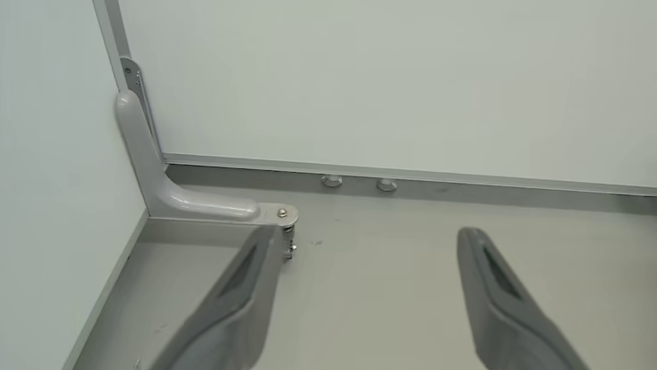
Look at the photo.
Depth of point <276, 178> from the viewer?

around 0.817 m

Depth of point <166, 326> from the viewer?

around 0.567 m

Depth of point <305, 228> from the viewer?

around 0.720 m

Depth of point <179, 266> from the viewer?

around 0.645 m

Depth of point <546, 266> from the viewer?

around 0.679 m

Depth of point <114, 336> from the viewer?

around 0.554 m

